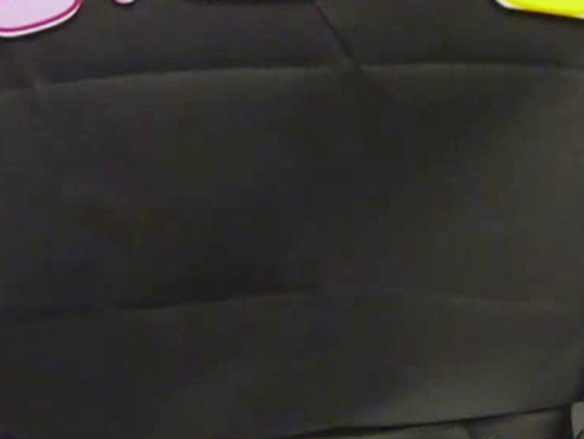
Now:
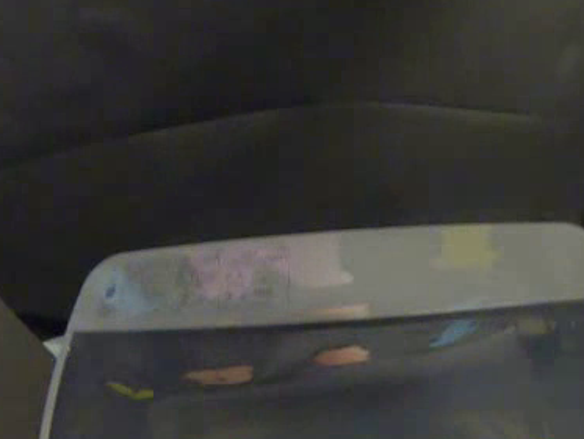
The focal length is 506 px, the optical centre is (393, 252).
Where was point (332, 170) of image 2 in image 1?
[335, 350]
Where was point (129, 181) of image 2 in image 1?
[122, 349]
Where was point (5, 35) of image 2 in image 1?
out of view
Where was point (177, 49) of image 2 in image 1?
[170, 234]
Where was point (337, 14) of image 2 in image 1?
[347, 207]
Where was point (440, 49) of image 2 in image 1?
[457, 240]
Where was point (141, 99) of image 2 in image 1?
[132, 279]
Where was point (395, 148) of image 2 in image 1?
[401, 331]
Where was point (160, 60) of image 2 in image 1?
[151, 243]
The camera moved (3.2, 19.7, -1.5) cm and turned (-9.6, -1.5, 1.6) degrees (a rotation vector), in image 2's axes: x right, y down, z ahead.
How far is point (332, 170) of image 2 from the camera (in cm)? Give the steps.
Same point in image 1: (335, 350)
Lens distortion: too large to triangulate
Estimated depth ~ 79.7 cm
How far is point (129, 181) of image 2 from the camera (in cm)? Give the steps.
Same point in image 1: (122, 349)
Lens distortion: too large to triangulate
Estimated depth ~ 72.6 cm
